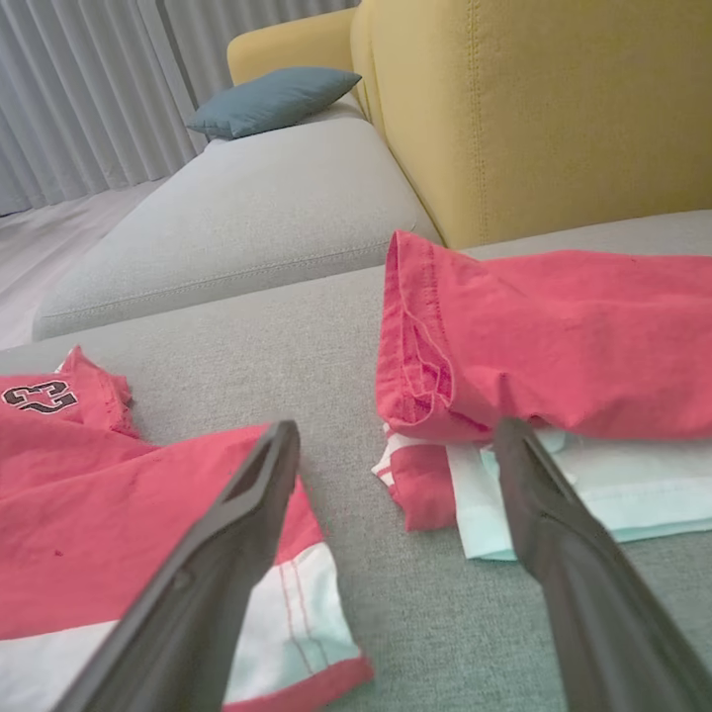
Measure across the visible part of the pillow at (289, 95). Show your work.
Real span ~ 53.1 cm
Edge pixels: (199, 131), (348, 72)
Span in pixels = sqrt((348 - 199)**2 + (131 - 72)**2) = 160 px
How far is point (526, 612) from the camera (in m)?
0.160
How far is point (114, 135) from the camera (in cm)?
325.7
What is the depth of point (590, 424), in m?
0.177
